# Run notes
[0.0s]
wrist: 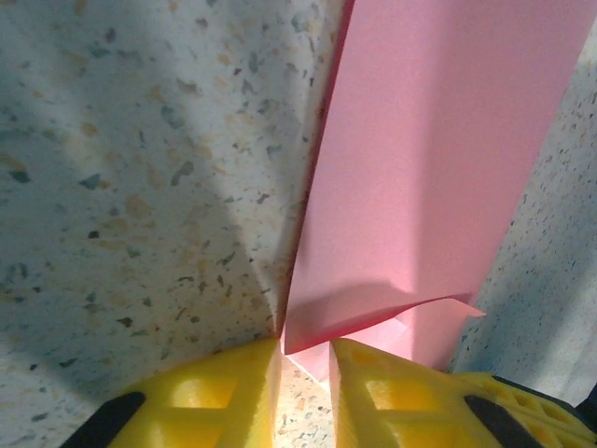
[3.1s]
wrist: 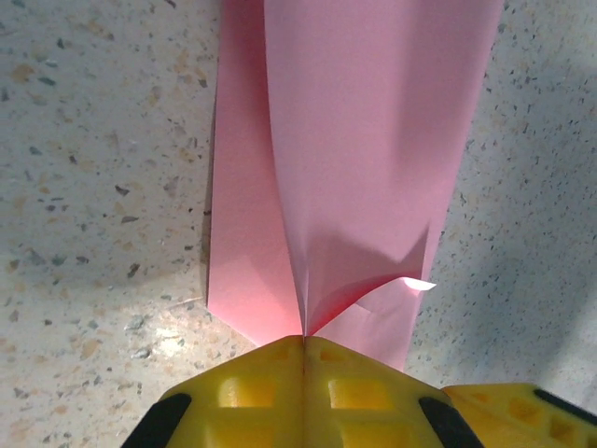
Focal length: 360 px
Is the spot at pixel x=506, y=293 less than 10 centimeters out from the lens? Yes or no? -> No.
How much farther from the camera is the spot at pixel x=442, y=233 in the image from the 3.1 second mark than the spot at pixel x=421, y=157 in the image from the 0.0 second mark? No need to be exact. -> 6 centimeters.
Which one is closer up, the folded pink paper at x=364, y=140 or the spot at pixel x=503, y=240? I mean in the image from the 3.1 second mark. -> The folded pink paper at x=364, y=140.
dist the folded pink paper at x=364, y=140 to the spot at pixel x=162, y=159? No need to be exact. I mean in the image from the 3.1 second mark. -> 6 centimeters.
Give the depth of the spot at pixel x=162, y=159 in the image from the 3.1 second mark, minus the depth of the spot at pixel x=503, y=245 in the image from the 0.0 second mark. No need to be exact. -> -6 centimeters.
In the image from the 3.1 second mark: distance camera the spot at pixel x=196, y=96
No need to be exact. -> 9 centimeters.
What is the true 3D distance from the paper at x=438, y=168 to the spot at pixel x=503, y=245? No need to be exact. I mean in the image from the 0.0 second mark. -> 7 centimeters.
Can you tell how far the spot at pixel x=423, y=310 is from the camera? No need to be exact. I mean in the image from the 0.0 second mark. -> 13 centimeters.
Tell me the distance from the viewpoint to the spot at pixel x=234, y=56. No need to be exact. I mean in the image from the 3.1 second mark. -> 9 centimeters.
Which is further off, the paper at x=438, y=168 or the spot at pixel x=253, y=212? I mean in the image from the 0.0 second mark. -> The paper at x=438, y=168.
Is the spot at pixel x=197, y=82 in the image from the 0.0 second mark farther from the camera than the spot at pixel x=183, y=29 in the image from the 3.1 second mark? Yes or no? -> No.
